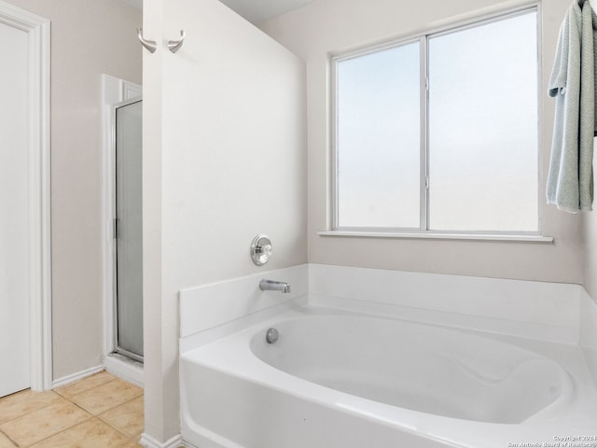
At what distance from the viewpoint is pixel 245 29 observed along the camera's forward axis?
74.8 inches

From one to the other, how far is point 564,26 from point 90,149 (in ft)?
7.99

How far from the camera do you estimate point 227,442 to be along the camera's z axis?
1.38 m

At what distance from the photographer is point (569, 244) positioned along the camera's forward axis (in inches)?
64.8

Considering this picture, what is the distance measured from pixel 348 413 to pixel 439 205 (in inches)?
54.3

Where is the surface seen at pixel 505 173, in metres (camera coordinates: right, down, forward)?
(1.09, -0.27, 1.86)

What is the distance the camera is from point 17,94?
1.94m

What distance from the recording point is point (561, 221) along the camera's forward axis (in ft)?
5.44

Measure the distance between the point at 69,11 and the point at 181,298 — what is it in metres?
1.90

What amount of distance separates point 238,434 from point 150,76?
1481 mm

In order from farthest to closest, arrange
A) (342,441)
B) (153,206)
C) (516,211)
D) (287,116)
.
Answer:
(287,116), (516,211), (153,206), (342,441)

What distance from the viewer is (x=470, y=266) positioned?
1.88 metres

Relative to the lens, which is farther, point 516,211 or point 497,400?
point 516,211

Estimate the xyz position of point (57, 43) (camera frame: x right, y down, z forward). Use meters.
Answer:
(-1.41, -1.06, 2.05)

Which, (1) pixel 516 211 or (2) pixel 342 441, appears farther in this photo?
(1) pixel 516 211

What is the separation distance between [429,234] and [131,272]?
187 cm

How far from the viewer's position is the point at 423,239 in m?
2.02

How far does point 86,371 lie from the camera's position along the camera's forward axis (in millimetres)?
2195

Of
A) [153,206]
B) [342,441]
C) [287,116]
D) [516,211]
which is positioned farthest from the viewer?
[287,116]

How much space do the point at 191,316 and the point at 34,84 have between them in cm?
162

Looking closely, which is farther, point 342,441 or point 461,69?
point 461,69

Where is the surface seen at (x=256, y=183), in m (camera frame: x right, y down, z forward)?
(-0.24, -0.23, 1.97)

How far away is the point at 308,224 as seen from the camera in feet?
7.97
